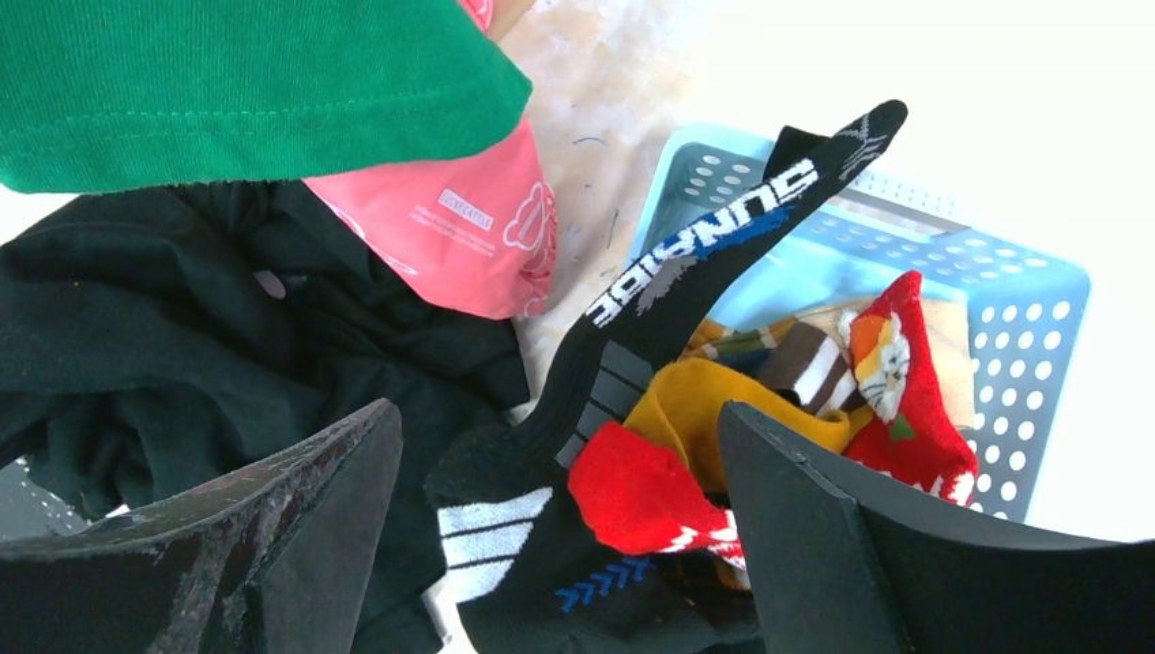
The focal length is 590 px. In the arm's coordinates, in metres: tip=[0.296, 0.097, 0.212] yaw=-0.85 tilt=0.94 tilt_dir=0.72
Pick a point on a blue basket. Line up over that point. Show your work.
Blue basket: at (1009, 273)
Spot straight below the gripper: (565, 398)
Gap right in the picture ~ 0.225 m
Gap up in the picture ~ 0.062 m
Picture right, in the arm's axes = (cos(yaw), sin(yaw)) = (cos(-0.85), sin(-0.85)) = (0.660, -0.751)
Picture up, in the arm's axes = (-sin(yaw), cos(yaw)) = (0.751, 0.660)
Move = gap right * picture right + gap up * picture up = 0.225 * (0.660, -0.751) + 0.062 * (0.751, 0.660) = (0.195, -0.128) m
Target = tip + move = (0.296, 0.097) + (0.195, -0.128) = (0.491, -0.031) m
Length of the move = sqrt(0.195**2 + (-0.128)**2) = 0.233 m
Lined up already (within 0.02 m)? 0.233 >= 0.02, so no
